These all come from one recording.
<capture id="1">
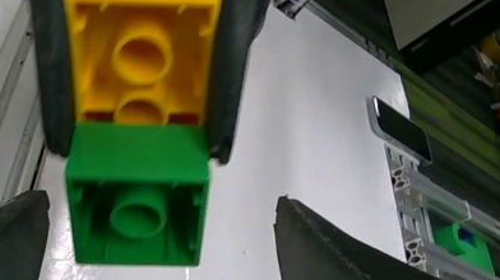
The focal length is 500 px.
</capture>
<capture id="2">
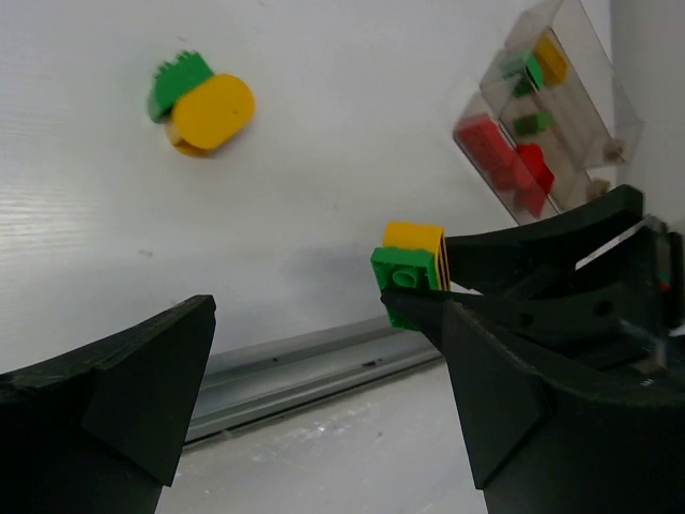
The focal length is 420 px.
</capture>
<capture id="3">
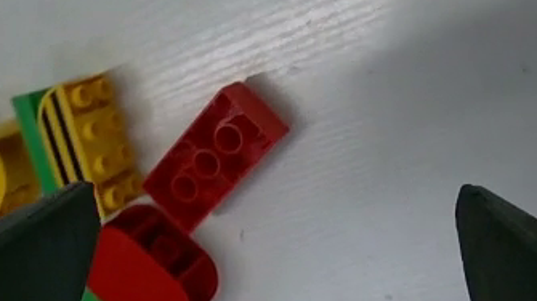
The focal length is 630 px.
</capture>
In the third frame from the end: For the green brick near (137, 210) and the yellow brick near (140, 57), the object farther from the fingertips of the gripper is the yellow brick.
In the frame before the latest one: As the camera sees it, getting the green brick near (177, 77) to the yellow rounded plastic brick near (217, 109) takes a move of 1 inch right, 1 inch down and 1 inch forward.
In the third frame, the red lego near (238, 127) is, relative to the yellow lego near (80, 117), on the right.
